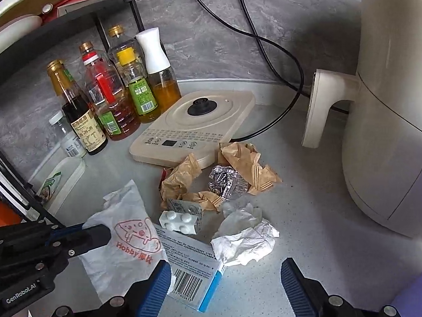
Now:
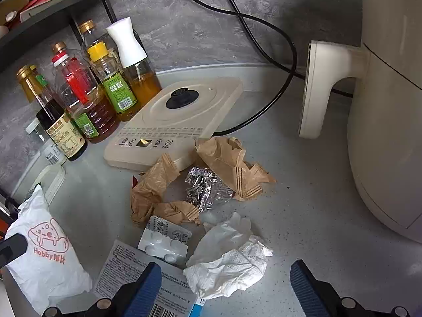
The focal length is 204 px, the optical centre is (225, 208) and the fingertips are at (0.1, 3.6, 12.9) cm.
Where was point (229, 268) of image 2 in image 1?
[247, 241]
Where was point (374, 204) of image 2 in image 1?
[360, 200]
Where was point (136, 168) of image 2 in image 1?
[162, 164]
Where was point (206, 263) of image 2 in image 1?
[229, 236]
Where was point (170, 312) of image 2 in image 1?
[196, 277]
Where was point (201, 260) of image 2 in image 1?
[224, 234]
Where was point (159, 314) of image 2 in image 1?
[186, 280]
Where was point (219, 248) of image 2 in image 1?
[238, 228]
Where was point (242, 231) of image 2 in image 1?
[255, 216]
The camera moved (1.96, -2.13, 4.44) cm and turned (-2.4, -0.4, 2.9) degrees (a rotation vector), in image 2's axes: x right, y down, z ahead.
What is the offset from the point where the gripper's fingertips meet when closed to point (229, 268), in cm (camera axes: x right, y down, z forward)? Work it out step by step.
In image 1: (247, 241)
Lens distortion: small
Corrected for the turn = (247, 241) rotated by (2.4, 0.4, -2.9) degrees = (250, 231)
Shift in y = 231 - 268 = -37 px
Pixels from centre = 231 - 208 = 23 px
Depth = (focal length * move down - pixels from centre * move ahead) / shift = (204 * (-2.13) - 23 * 4.44) / (-37) = (-434.52 - 102.12) / (-37) = -536.64 / (-37) = 14.5 cm
Right of the camera = (x - centre x) * depth / focal length = (229 - 225) * 14.5 / 204 = 0.3 cm
Down from the camera = (y - centre y) * depth / focal length = (268 - 208) * 14.5 / 204 = 4.3 cm
Offset = (right, down, depth) - fingertips = (0.3, 4.3, 14.5) - (0.1, 3.6, 12.9) = (0.2, 0.7, 1.6) cm
Between the fingers? maybe
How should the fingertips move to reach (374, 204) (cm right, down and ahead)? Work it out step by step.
In image 1: (360, 200)
Lens distortion: too large to triangulate
Estimated depth: about 14.5 cm
Right of the camera: about 13.2 cm
Down from the camera: about -0.3 cm
Offset = (right, down, depth) - fingertips = (13.2, -0.3, 14.5) - (0.1, 3.6, 12.9) = (13.1, -3.9, 1.6) cm
Between the fingers? no
